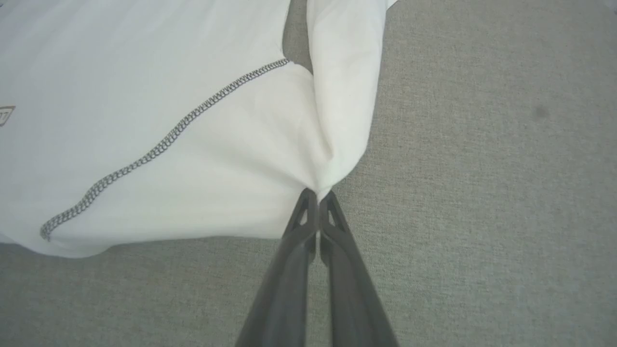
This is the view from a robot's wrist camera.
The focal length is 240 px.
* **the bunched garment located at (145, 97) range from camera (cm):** 18.5
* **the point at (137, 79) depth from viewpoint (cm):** 19.1
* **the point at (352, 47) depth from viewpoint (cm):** 16.8
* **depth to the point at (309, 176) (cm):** 13.5
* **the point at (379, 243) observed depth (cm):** 15.3
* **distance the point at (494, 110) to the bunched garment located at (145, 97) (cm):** 27.7
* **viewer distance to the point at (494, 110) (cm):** 18.5
